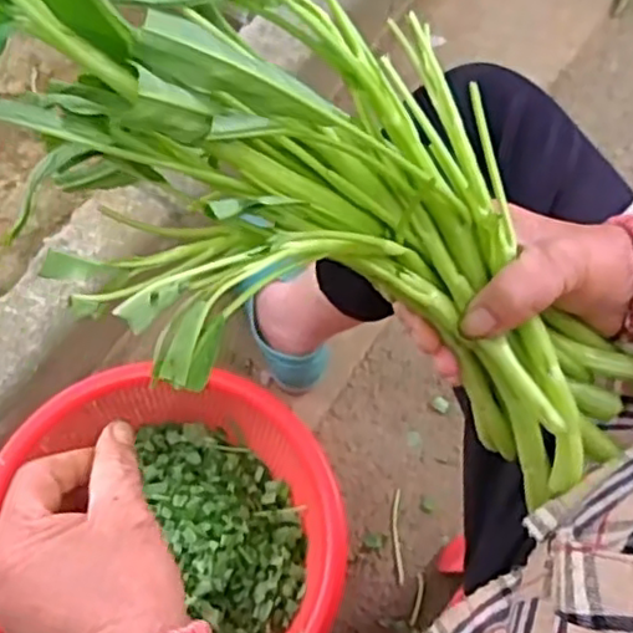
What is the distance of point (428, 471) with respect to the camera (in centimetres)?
87.0

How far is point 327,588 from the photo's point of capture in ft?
2.300

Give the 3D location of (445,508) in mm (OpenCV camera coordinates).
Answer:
(140, 210, 850)

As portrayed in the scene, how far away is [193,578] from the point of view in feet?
2.384

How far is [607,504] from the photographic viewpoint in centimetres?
31.6

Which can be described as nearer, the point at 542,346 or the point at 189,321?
the point at 189,321

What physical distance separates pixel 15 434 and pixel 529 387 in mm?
570

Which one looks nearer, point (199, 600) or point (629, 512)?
point (629, 512)

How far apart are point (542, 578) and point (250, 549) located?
48.4 cm

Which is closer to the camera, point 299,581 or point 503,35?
point 299,581

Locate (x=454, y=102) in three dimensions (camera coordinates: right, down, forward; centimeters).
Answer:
(6.1, -9.6, 35.3)

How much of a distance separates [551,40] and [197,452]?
0.861 metres

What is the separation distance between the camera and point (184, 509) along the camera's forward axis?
76.2cm

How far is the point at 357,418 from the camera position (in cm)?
89.8

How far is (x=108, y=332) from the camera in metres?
0.811

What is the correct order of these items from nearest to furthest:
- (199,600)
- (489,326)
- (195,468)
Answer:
1. (489,326)
2. (199,600)
3. (195,468)

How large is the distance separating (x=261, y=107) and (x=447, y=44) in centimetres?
103.8

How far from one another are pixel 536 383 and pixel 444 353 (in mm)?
43

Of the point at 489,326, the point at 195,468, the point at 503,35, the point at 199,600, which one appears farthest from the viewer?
the point at 503,35

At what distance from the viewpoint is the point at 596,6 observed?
1.264 meters

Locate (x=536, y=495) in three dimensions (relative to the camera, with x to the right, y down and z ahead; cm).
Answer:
(10.5, 8.6, 37.8)

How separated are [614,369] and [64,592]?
0.874 feet

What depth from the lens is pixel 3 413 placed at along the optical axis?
2.503 ft
